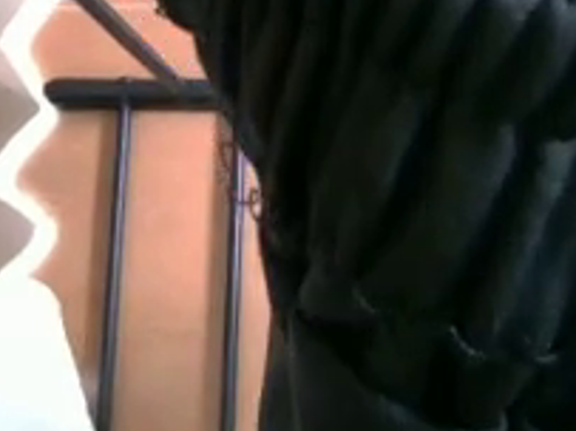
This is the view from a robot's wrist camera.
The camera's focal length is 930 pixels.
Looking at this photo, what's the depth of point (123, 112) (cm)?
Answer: roughly 126 centimeters
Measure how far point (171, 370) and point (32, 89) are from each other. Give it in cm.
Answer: roughly 43 centimeters
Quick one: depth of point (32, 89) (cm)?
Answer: roughly 126 centimeters
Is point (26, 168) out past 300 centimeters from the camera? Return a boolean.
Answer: false
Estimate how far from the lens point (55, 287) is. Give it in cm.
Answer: roughly 126 centimeters
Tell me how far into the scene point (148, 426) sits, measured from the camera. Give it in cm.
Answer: roughly 122 centimeters
